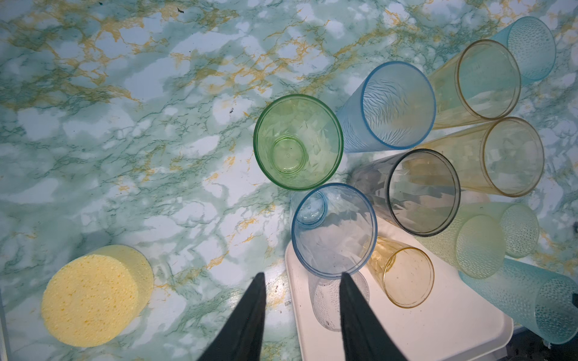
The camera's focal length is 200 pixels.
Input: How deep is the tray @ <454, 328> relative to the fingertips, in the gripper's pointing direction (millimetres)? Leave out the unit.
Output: 135
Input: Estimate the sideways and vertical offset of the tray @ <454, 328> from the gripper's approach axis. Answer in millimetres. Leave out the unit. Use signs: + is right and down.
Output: (273, 312)
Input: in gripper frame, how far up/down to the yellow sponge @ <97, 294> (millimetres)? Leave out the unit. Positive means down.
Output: 151
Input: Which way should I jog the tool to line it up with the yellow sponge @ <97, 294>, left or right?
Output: left
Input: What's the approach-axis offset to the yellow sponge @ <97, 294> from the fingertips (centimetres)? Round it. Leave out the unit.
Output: 10
